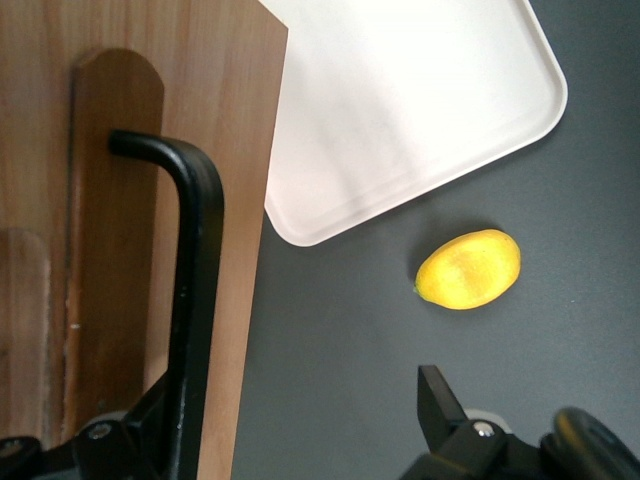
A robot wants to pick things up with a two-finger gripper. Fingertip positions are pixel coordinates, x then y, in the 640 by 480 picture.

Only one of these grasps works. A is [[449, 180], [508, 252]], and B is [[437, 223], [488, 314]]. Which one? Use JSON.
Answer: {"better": "B", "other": "finger_hits_object"}

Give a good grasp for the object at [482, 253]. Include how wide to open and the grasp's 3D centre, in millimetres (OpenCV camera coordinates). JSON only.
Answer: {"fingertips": [[439, 230], [491, 305]], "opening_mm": 76, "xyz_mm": [118, 23, 322]}

